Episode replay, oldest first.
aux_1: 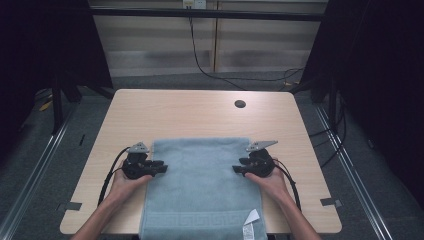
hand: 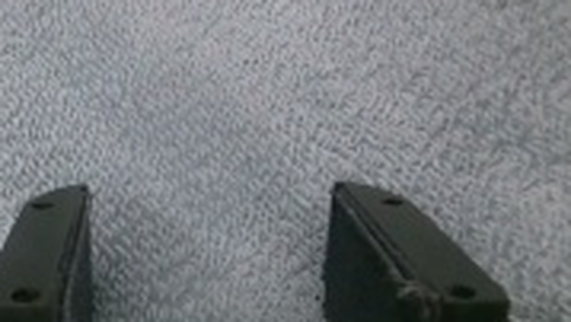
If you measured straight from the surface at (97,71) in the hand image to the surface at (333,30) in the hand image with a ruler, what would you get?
About 0.045m
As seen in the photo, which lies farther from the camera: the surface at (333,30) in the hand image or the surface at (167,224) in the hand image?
The surface at (333,30) in the hand image
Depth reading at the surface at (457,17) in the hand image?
About 0.139m
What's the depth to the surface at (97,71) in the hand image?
About 0.126m
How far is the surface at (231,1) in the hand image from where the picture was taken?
About 0.140m
